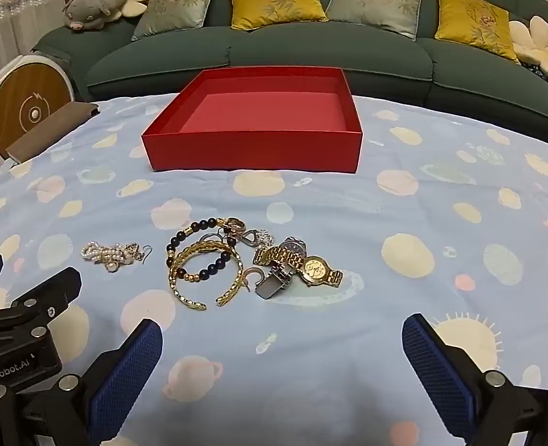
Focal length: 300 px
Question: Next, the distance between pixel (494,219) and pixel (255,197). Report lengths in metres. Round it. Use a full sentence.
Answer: Going straight from pixel (494,219) to pixel (255,197) covers 0.26 metres.

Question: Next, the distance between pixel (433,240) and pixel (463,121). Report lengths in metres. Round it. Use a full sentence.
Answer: Going straight from pixel (433,240) to pixel (463,121) covers 0.31 metres.

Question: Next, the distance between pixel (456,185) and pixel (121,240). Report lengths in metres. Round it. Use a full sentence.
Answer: Going straight from pixel (456,185) to pixel (121,240) covers 0.36 metres.

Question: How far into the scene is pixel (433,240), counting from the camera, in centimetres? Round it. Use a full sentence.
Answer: The z-distance from the camera to pixel (433,240) is 24 centimetres.

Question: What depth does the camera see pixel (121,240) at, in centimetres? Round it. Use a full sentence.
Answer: Along the camera's viewing axis, pixel (121,240) is 26 centimetres out.

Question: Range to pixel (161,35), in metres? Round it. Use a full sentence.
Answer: From the lens, pixel (161,35) is about 1.10 metres away.

